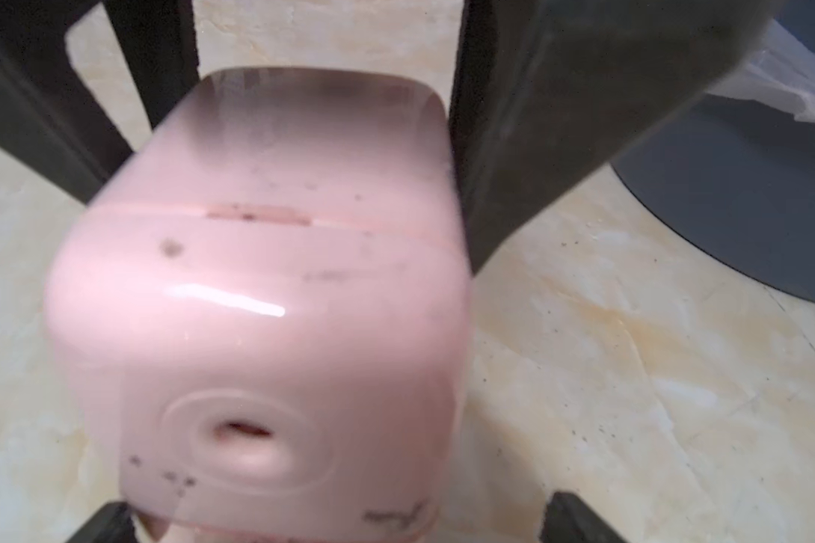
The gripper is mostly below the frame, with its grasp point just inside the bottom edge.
### Tell me the distance from the camera to the sharpener at [265, 316].
5.4 centimeters

### In the image seen by the wrist camera, must the arm shift upward or downward to aim at the sharpener at [265, 316]?
Up

### How far do I shift left or right to line up with the sharpener at [265, 316]?
0.8 centimeters left

